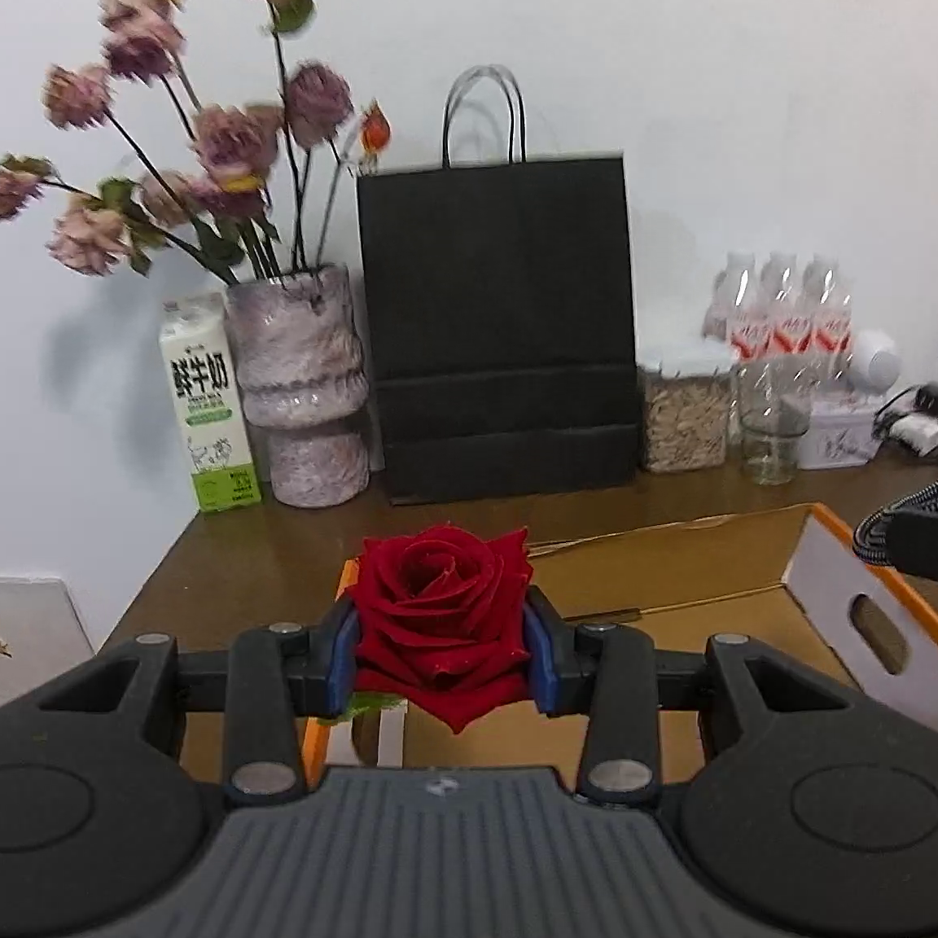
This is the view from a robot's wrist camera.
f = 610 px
Looking at the picture, what's the actual width of the black paper bag near (x=497, y=320) in mm? Answer in JSON. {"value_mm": 253}
Let me know the depth of the jar near (x=683, y=410). (Unit: mm) Answer in JSON. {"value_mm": 596}
How far is the milk carton near (x=208, y=410) located from the black paper bag near (x=497, y=320) in mm? Answer in JSON. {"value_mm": 318}
Which one is more in the foreground, the black paper bag near (x=497, y=320) or the open orange cardboard box near (x=887, y=620)? Answer in JSON. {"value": "open orange cardboard box"}
Depth estimate for the milk carton near (x=208, y=410), please. (Unit: mm) Answer in JSON. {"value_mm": 619}
